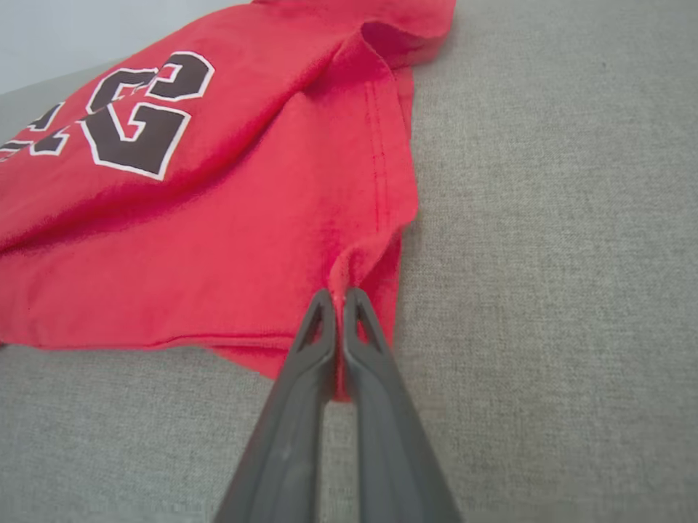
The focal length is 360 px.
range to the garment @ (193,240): 16.6 cm.
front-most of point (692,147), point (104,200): Point (692,147).
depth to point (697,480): 9.0 cm.
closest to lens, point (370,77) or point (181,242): Point (181,242).
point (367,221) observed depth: 15.1 cm.
